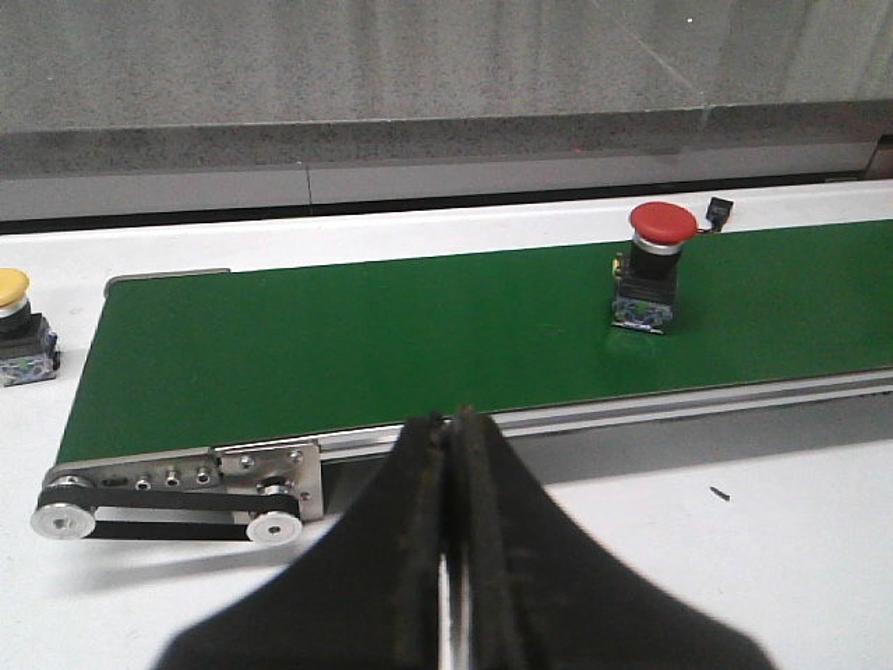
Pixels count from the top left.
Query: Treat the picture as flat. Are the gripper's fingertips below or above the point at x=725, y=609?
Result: above
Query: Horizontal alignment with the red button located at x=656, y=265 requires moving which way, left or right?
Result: right
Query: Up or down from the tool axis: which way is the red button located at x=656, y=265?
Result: down
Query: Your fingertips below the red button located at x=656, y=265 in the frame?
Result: yes
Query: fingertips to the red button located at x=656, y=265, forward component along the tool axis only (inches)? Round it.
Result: 12 inches
